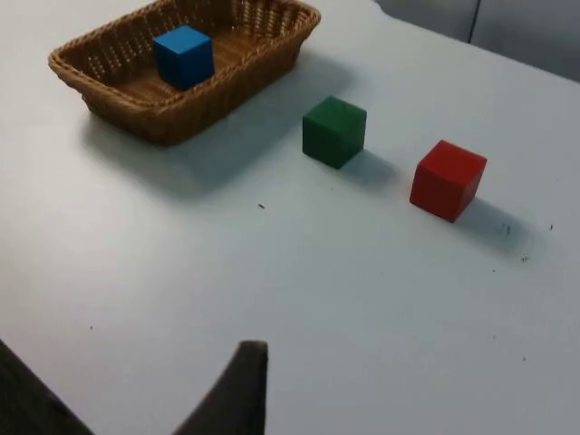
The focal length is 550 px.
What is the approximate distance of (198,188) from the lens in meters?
0.57

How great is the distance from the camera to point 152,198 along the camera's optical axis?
22.24 inches

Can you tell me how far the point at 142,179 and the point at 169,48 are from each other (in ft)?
0.55

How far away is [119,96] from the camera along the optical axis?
56.5cm

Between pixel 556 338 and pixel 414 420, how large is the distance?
0.471ft

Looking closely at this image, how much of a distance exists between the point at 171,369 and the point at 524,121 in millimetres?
488

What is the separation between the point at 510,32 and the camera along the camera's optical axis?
0.80m

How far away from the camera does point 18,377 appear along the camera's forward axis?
17.31 inches

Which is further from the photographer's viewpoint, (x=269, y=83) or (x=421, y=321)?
(x=269, y=83)

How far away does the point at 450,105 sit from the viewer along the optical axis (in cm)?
67.4

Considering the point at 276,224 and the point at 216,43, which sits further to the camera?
the point at 216,43

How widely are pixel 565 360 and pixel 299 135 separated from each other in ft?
1.16

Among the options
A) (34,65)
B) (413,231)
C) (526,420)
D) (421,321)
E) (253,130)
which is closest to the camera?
(526,420)

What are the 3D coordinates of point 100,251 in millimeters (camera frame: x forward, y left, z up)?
(516, 176, -17)

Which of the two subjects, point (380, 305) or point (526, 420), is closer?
point (526, 420)

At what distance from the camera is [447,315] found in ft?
1.53

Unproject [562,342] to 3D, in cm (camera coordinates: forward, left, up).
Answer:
(45.0, -22.0, -8.8)

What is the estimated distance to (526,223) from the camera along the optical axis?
540mm

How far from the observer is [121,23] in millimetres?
680

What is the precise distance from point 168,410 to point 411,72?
52.8 centimetres

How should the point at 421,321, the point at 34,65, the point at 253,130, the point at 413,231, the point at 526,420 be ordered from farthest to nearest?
the point at 34,65, the point at 253,130, the point at 413,231, the point at 421,321, the point at 526,420

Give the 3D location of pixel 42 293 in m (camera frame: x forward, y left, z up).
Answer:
(0.484, 0.215, -0.052)

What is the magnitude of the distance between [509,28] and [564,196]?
1.129 feet
